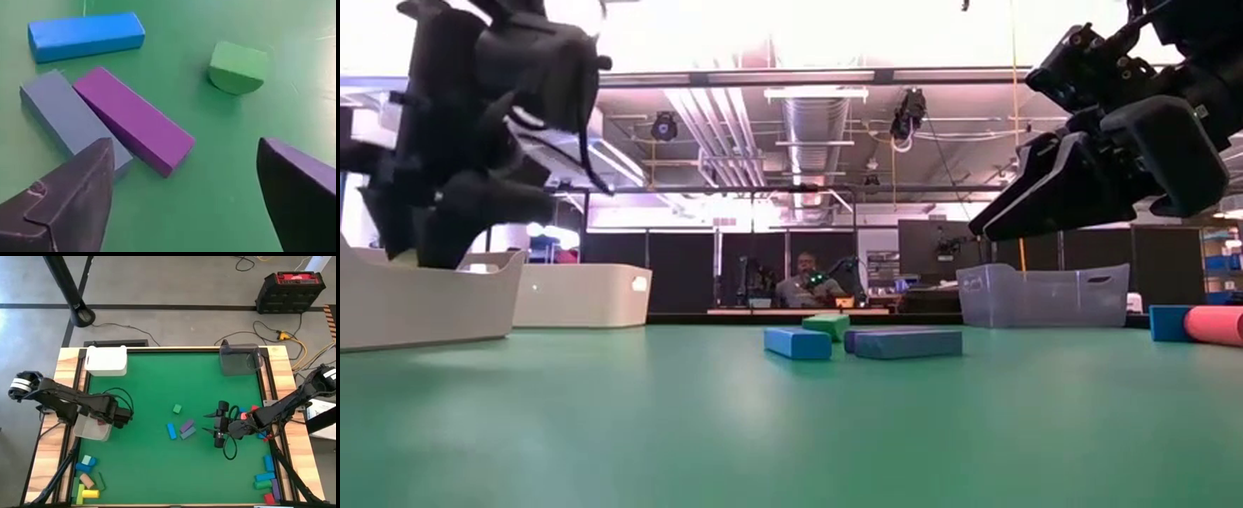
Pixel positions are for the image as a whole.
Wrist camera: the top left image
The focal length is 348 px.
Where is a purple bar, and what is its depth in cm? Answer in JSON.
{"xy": [132, 120], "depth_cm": 19.5}
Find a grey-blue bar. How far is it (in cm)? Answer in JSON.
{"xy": [66, 116], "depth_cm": 18.7}
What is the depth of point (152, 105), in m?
0.23
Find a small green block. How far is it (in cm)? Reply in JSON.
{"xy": [236, 67], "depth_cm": 23.6}
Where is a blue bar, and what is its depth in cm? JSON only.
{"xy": [86, 33], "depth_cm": 23.1}
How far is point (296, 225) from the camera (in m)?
0.08
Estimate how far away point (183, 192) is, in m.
0.19
